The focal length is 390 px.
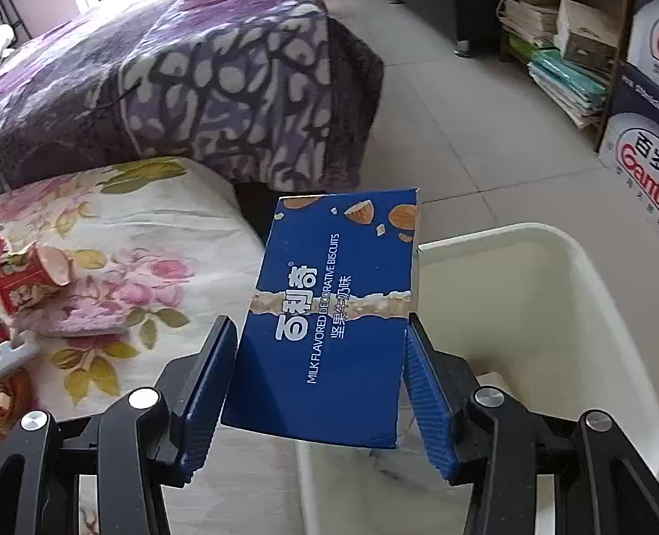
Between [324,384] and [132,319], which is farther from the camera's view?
[132,319]

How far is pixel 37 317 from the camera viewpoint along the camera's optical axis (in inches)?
10.73

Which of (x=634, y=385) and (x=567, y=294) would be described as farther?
(x=567, y=294)

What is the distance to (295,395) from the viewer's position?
4.23 inches

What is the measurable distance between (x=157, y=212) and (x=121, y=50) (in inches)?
13.43

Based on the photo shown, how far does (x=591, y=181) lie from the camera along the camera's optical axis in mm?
627

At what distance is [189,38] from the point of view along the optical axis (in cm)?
41.4

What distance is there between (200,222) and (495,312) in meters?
0.287

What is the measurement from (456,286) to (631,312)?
1.338 ft

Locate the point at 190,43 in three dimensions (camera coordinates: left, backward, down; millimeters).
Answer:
(176, -404, -279)

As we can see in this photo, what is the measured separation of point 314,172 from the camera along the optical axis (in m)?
0.461

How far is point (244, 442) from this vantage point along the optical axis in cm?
20.9

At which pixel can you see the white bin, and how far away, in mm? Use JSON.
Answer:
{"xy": [574, 332], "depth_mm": 257}

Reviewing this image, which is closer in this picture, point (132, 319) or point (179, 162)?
point (132, 319)

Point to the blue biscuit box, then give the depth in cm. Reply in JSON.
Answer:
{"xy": [335, 316], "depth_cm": 11.6}

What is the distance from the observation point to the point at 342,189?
1.709 feet

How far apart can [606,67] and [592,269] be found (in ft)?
2.130

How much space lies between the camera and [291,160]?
16.97 inches

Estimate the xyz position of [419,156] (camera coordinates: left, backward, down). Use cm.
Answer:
(-18.2, -73.9, -22.0)
